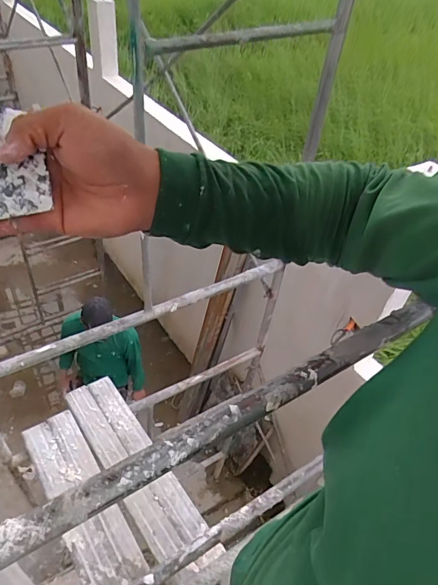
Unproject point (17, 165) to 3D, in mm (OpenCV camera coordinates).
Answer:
(-151, -93, 312)

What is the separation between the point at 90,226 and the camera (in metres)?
0.331

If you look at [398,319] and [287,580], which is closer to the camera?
[287,580]

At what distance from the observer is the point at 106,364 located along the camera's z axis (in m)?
2.630

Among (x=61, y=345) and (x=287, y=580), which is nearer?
(x=287, y=580)

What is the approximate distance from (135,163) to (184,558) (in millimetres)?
579

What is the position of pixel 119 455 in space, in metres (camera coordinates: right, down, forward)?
(-0.384, 0.627, 1.508)

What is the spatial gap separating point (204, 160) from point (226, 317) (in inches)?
99.25

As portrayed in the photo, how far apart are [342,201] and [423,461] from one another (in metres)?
0.252

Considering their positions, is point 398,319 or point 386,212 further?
point 398,319

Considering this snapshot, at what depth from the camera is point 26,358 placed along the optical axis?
1230mm

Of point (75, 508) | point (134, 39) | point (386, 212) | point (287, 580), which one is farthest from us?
point (134, 39)

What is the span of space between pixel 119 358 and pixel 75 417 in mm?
1000

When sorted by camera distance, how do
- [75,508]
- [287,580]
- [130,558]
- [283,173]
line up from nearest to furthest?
[75,508] → [287,580] → [283,173] → [130,558]

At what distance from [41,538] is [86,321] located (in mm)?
1999

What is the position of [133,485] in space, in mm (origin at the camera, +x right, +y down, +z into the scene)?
(-61, 138, 279)

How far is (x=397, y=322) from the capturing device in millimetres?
417

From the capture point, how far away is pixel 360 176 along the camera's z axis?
425 millimetres

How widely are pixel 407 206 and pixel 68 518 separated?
0.332 m

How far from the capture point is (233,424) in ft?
1.054

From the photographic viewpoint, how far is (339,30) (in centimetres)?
114.2

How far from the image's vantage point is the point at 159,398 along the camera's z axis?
178.7cm

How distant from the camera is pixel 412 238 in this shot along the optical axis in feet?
1.027
